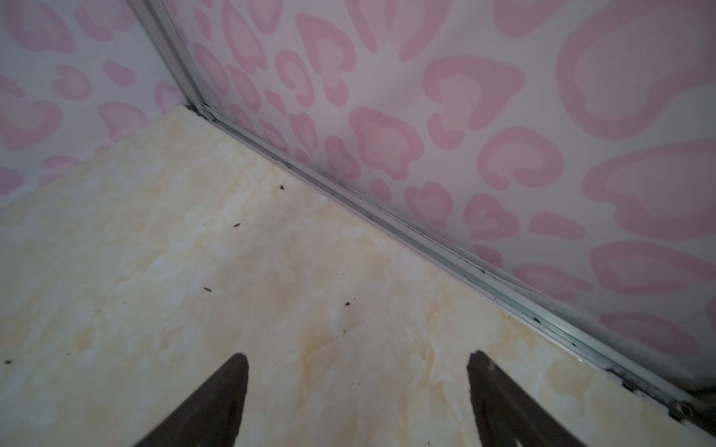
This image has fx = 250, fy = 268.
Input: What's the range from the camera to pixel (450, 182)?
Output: The camera is 24.8 centimetres from pixel (450, 182).
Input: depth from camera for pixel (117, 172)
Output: Its depth is about 33.6 centimetres.
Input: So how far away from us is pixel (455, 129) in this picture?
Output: Around 20.9 centimetres.
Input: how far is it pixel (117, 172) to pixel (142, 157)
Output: roughly 3.4 centimetres
